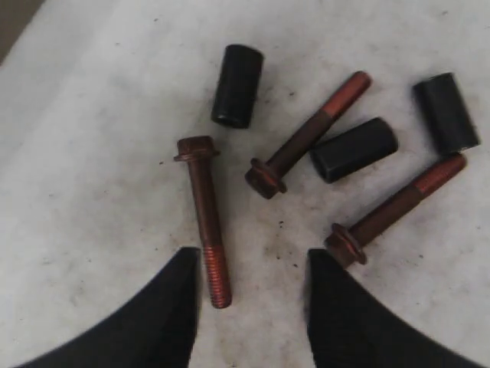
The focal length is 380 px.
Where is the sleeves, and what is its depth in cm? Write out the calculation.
Pixel: (238, 85)
Endpoints: (228, 126), (246, 46)
Apparent size = sqrt((246 - 228)**2 + (126 - 46)**2) = 82 px
Actual size ~ 3.5 cm
Depth = focal length * actual size / apparent size = 380 * 3.5 / 82 = 16.2 cm
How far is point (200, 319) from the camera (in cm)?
16.7
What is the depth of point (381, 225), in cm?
16.2
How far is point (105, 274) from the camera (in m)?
0.167
